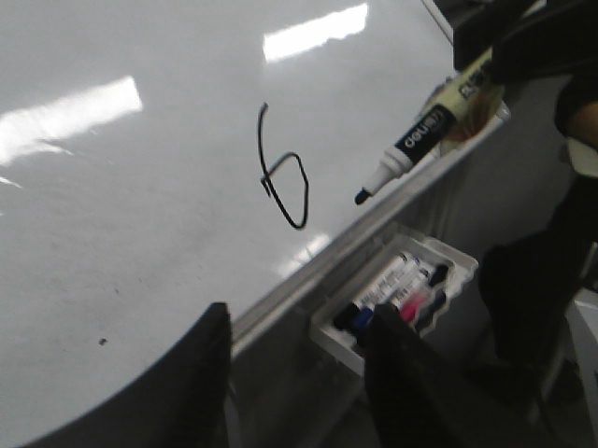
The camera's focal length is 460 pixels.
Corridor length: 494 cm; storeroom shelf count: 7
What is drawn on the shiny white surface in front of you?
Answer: A dark line mark that looks like the number 6 with an angular loop.
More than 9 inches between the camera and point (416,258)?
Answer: yes
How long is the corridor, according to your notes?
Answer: 494 cm
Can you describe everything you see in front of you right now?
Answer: A glossy whiteboard fills much of the view, with a dark hand-drawn mark on it and bright reflections of lights. On the right, a marker with a black tip is held near the board by something dark. Below the board's edge is a pale tray holding dark, red and pink items, and two dark, blurry gripper fingers show at the bottom.
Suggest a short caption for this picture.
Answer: Marker poised beside a whiteboard drawing
